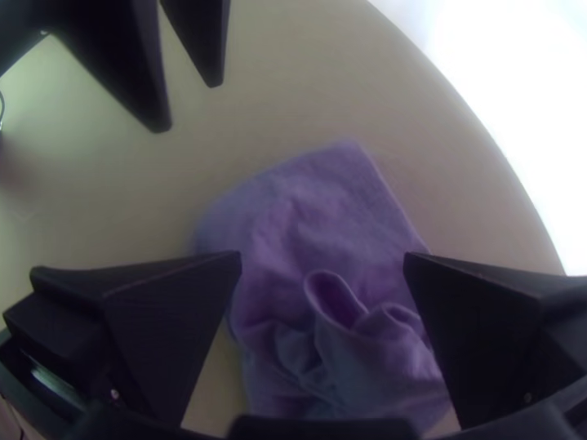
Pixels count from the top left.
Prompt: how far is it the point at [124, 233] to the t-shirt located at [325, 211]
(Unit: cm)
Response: 18.2 centimeters

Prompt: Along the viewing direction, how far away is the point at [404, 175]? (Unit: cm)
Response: 24.5 centimeters

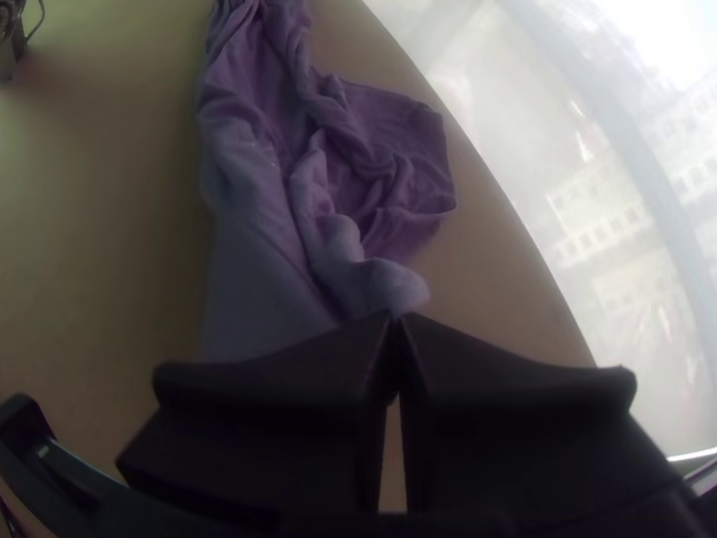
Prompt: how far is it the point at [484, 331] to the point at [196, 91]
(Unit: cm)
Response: 43.8 centimeters

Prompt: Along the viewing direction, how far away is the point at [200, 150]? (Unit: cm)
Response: 30.9 centimeters

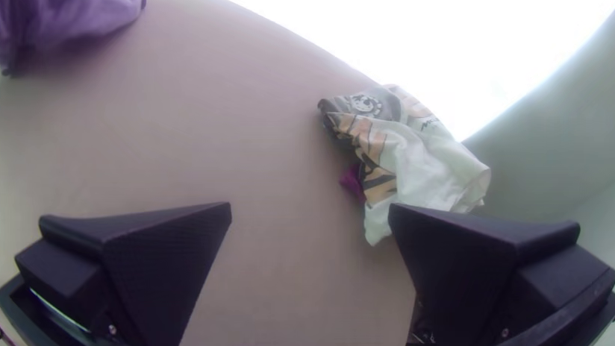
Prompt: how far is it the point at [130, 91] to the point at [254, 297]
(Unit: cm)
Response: 32.1 centimeters

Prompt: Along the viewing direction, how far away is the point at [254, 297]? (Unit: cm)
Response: 26.5 centimeters

